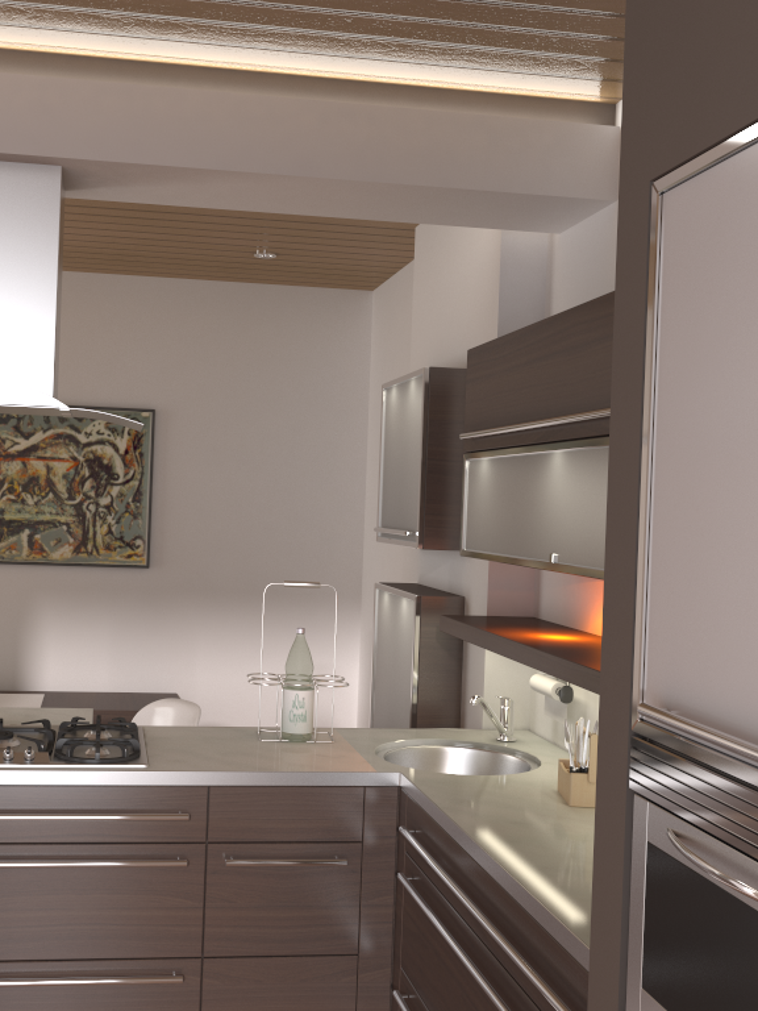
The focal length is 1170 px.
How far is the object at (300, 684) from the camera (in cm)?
334.5
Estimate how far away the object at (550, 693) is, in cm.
330.8
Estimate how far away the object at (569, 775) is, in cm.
278.1
